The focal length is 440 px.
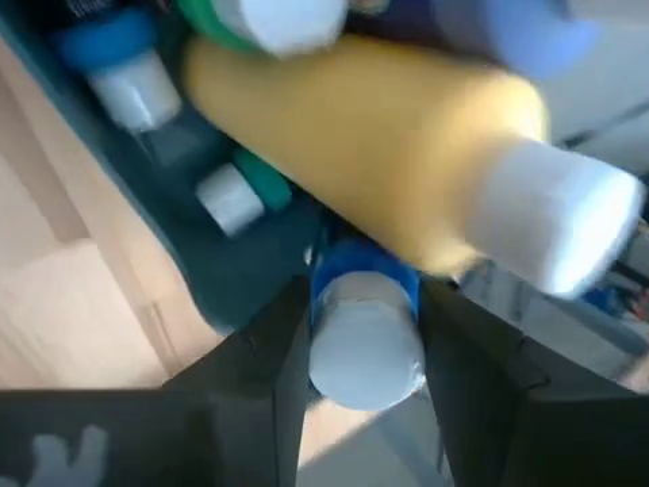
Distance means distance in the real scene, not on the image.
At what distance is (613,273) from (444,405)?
9.561ft

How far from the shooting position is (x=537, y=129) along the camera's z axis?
0.310ft

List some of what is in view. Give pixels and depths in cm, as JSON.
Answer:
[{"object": "blue bottle", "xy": [363, 329], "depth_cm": 9.0}]

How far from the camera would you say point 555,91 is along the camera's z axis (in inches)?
69.32

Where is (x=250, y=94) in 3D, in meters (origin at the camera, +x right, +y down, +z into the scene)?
(-0.021, -0.044, 0.128)

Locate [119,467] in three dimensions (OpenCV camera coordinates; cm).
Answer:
(-1.8, 1.9, 3.8)

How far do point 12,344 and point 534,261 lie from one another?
0.23 m

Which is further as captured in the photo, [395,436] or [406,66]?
[395,436]

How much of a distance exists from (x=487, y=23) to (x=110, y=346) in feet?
0.75

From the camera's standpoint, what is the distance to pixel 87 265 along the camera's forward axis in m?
0.20

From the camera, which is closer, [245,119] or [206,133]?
[245,119]

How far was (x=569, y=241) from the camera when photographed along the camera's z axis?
0.240ft

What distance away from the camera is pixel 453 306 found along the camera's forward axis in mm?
85

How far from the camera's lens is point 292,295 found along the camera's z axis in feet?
0.29

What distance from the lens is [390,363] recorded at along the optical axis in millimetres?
92

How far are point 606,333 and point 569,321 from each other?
2.873 feet

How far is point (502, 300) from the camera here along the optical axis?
98.56 inches

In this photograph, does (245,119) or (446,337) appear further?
(245,119)
